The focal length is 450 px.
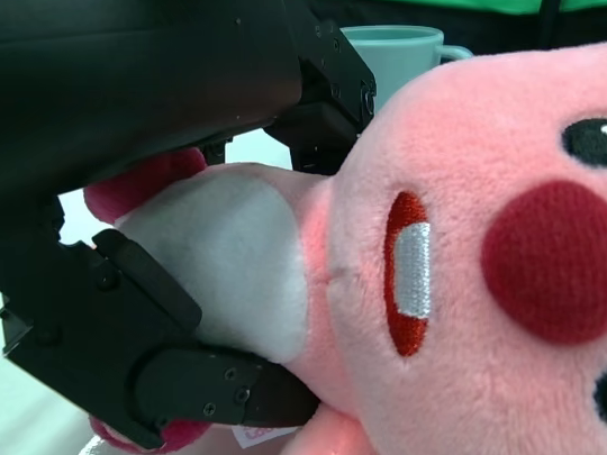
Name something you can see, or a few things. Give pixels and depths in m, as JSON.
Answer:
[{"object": "doll", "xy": [483, 270], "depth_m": 0.061}]

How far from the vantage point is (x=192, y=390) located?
0.085 metres

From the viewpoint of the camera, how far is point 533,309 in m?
0.057

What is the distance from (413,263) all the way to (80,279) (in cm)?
5.6

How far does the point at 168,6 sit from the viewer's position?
6.3cm

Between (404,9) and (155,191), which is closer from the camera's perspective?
(155,191)

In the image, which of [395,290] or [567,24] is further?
[567,24]

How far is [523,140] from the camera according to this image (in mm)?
61

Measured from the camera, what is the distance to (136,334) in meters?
0.081

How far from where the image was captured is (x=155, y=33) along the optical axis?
6.3cm

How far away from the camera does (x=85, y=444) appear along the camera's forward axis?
149 millimetres

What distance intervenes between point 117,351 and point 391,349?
1.90 inches

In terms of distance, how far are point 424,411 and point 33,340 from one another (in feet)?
0.208

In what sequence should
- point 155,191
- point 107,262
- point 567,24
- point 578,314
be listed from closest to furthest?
point 578,314 → point 107,262 → point 155,191 → point 567,24

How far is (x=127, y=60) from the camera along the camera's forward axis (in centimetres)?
6.1

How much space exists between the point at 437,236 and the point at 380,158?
0.052ft

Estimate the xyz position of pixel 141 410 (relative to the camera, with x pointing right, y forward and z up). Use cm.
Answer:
(-3.0, 8.2, -3.4)

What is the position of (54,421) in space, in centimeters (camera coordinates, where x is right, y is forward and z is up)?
(-8.7, 15.6, -6.8)
